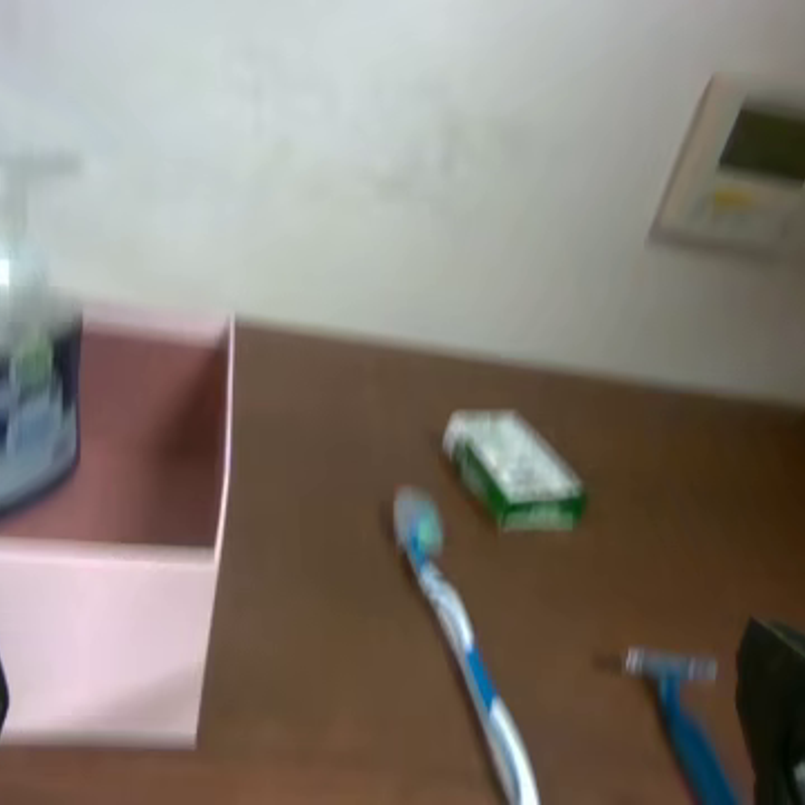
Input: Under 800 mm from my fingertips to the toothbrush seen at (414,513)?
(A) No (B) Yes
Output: B
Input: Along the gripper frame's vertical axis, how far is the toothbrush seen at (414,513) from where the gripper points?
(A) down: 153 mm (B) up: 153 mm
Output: A
